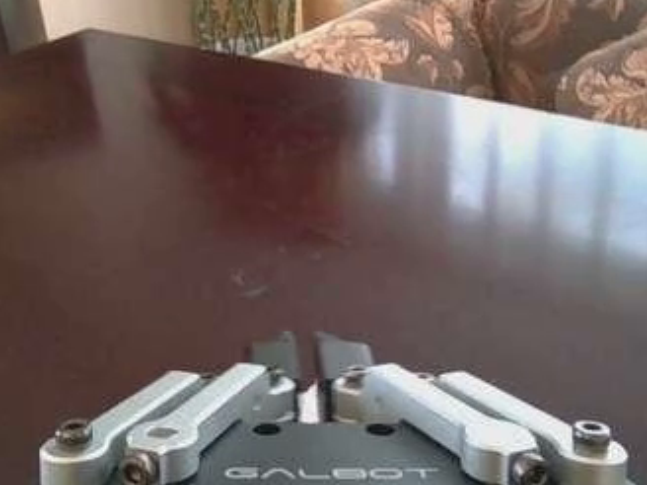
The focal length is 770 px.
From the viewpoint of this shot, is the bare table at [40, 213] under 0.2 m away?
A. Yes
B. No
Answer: B
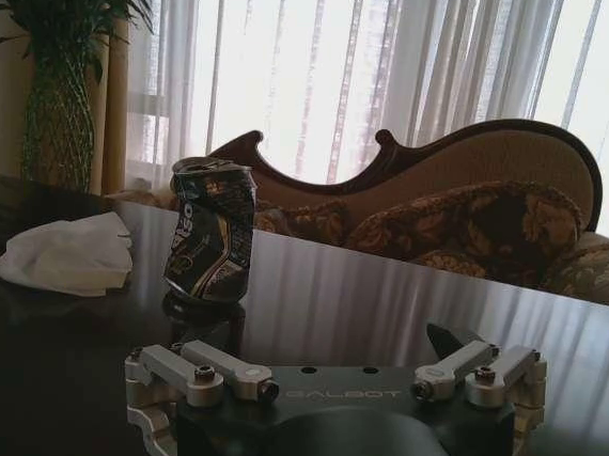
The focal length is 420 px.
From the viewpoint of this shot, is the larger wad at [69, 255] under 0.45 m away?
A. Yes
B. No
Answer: A
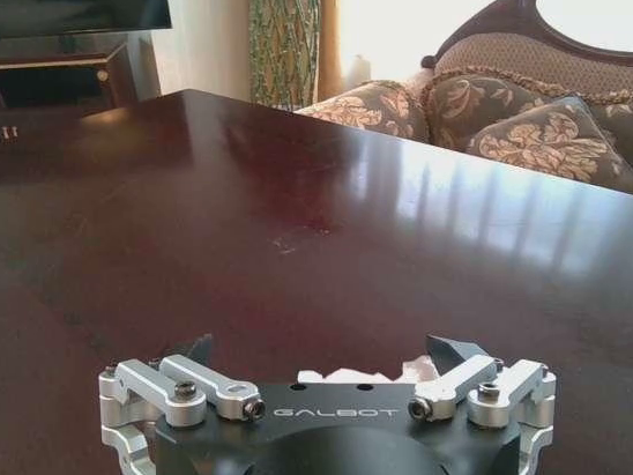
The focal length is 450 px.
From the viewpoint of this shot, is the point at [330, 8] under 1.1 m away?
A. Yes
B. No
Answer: B
